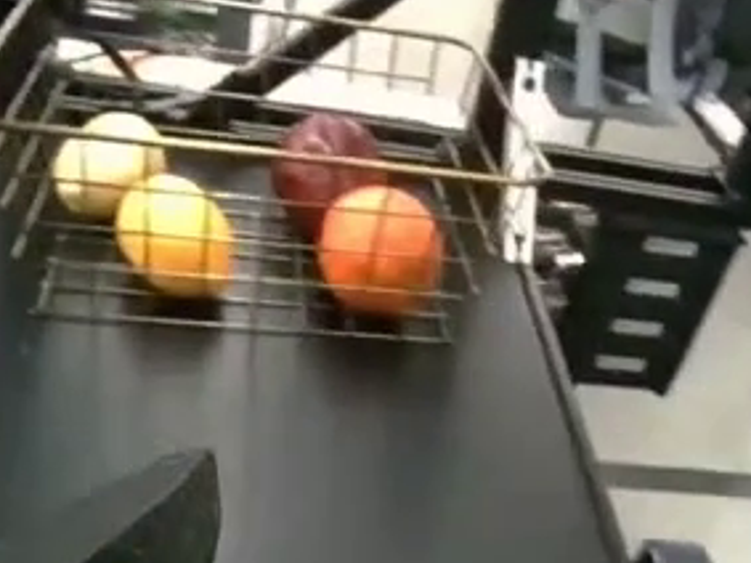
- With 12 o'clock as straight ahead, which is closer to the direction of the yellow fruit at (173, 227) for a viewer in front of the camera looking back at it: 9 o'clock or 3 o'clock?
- 3 o'clock
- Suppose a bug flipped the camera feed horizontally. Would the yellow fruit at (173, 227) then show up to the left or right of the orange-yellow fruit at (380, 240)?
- Right
